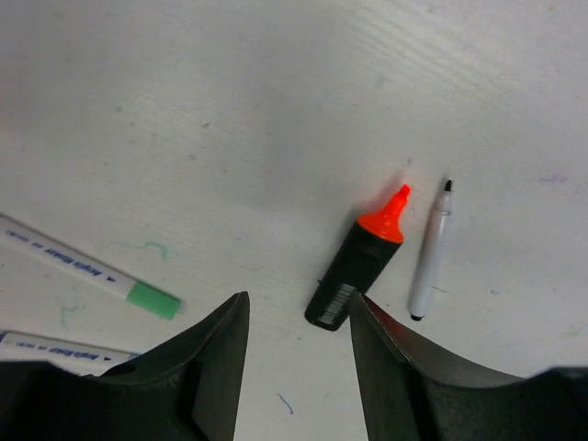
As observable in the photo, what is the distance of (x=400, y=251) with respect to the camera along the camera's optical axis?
204mm

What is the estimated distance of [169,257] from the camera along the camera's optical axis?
21.5cm

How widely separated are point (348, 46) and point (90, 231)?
0.174 meters

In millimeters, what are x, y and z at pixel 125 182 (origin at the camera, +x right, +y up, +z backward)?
(-95, 24, -194)

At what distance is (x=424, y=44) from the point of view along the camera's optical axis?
15.7cm

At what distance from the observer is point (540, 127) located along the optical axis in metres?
0.169

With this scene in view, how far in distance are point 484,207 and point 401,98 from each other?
0.074m

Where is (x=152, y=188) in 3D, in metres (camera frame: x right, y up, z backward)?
(-0.081, 0.020, -0.195)

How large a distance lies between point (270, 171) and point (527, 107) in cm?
12.6

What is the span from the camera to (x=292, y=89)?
6.62 inches

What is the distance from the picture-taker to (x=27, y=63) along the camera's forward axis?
169 millimetres

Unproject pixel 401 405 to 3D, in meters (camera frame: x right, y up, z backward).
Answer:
(0.021, -0.037, -0.075)

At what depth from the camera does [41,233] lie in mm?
213

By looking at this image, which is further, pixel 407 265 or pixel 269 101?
pixel 407 265

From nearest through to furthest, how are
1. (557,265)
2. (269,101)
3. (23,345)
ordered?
1. (269,101)
2. (557,265)
3. (23,345)

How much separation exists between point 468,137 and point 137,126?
0.163 metres

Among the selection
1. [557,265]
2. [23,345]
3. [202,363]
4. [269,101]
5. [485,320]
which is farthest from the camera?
[23,345]

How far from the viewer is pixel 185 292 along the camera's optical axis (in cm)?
22.7

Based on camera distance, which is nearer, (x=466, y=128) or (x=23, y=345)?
(x=466, y=128)

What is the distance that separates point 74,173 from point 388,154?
16.6cm

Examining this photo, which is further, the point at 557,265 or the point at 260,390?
the point at 260,390

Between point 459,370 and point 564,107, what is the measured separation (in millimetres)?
155

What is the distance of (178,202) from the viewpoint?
0.198 m
